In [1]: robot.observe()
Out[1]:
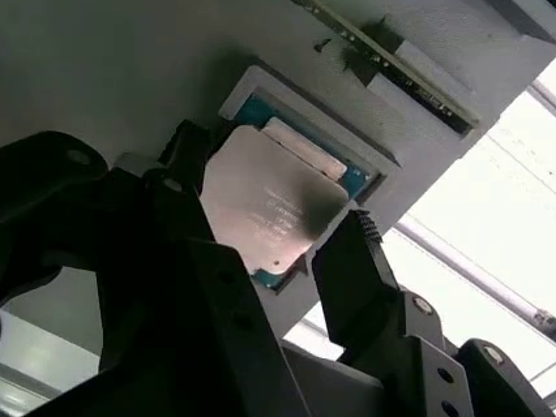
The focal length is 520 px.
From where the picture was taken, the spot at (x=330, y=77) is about 16cm away.
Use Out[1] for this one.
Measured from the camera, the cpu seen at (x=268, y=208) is 16cm away.
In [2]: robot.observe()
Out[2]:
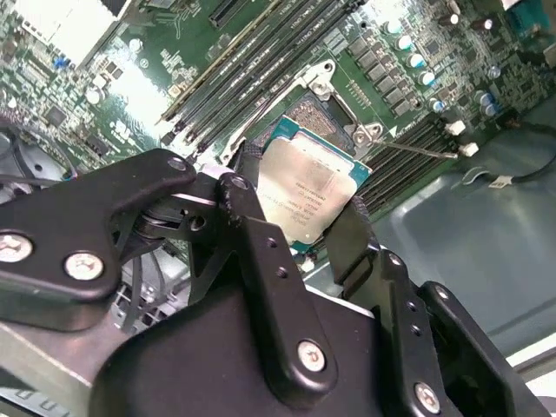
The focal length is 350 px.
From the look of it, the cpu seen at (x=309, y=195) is 15cm from the camera.
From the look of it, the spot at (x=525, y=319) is 15cm from the camera.
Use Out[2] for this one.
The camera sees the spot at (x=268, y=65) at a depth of 22cm.
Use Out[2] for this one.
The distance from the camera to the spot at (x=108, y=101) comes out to 23cm.
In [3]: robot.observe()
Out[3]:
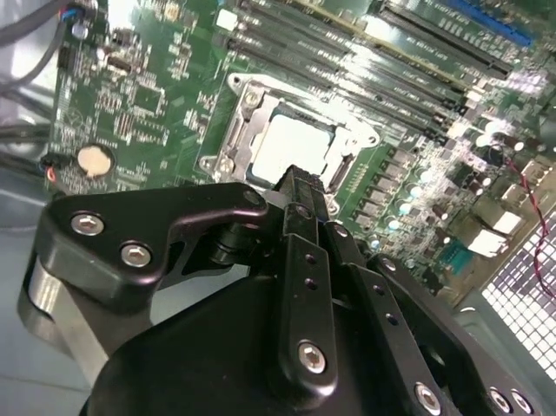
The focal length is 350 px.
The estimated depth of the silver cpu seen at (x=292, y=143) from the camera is 22cm.
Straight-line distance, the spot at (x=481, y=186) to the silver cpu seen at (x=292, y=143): 14cm.
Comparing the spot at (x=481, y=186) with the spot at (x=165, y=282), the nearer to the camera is the spot at (x=165, y=282).
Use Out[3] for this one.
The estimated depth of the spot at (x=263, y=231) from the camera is 11cm.
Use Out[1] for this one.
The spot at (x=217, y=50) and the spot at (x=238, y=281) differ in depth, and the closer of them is the spot at (x=238, y=281).
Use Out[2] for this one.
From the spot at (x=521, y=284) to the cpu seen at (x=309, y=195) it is 12cm.
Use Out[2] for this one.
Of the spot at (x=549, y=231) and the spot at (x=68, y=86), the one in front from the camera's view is the spot at (x=549, y=231).
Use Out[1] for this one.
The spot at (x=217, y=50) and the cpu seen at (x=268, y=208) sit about 5cm from each other.
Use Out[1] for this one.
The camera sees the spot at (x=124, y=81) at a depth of 15cm.
